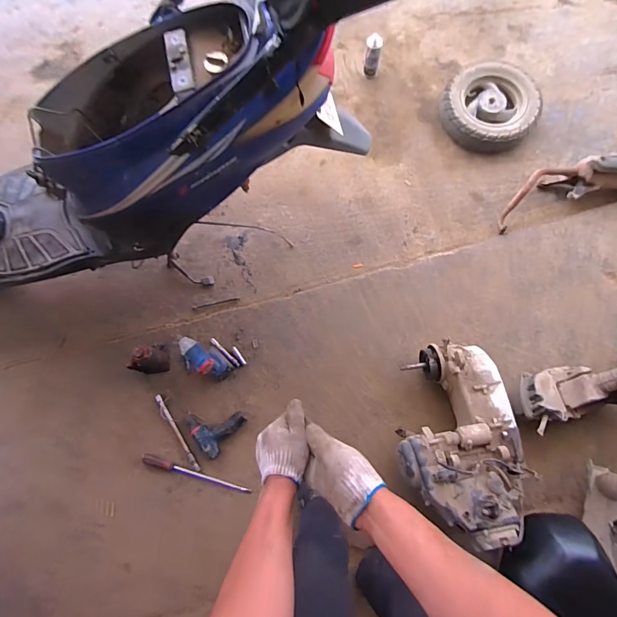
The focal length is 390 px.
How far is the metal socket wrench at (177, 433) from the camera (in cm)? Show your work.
Edges: (155, 395), (197, 471)
True span parallel to the image plane ~ 30.6 cm
Span in pixels = sqrt((197 - 155)**2 + (471 - 395)**2) = 87 px
Depth = focal length * true span / span in pixels = 390 * 30.6 / 87 = 137.2 cm
